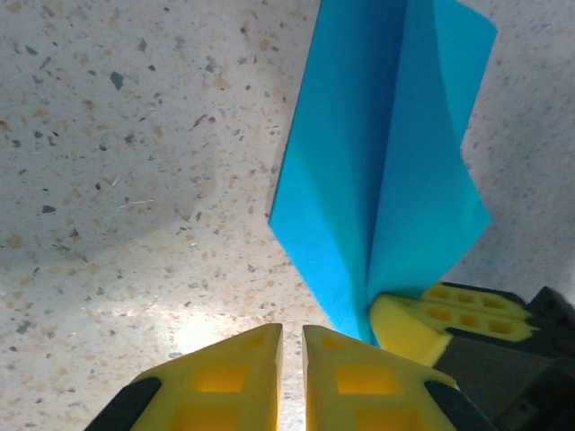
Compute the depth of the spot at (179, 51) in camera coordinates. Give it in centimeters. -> 10.1cm
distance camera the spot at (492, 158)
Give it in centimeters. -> 19.5cm
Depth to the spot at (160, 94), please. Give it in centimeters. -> 10.1cm
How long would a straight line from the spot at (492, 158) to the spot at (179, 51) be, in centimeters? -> 17.5cm
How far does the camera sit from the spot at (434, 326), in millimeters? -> 141mm
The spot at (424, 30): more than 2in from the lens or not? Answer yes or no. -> Yes
